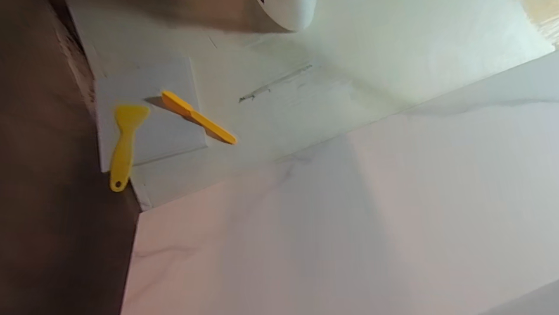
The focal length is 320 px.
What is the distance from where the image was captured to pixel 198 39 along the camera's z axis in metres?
0.508

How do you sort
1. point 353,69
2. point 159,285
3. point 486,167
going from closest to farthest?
1. point 159,285
2. point 486,167
3. point 353,69

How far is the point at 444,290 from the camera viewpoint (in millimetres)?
335

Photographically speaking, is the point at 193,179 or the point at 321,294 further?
the point at 193,179

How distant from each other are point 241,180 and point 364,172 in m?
0.156

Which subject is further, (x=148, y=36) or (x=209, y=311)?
(x=148, y=36)

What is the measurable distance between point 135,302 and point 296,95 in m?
0.328

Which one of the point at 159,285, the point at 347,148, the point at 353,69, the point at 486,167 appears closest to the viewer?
the point at 159,285

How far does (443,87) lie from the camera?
1.494 feet

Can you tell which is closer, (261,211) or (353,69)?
(261,211)

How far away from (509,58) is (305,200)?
372mm

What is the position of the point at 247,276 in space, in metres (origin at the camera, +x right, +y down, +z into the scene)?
(-0.036, 0.131, 0.351)

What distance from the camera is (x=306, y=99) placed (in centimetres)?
46.8

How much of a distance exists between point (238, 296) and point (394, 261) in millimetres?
176

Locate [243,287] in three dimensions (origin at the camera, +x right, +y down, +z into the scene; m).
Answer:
(-0.039, 0.141, 0.345)

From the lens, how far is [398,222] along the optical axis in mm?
368

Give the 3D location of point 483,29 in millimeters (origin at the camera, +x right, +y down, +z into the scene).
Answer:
(311, -194, 486)

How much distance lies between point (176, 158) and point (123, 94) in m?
0.132

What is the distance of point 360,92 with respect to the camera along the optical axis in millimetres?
464

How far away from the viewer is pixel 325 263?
35.9cm

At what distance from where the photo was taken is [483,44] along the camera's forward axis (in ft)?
1.567

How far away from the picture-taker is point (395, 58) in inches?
18.70

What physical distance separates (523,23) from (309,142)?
394 millimetres
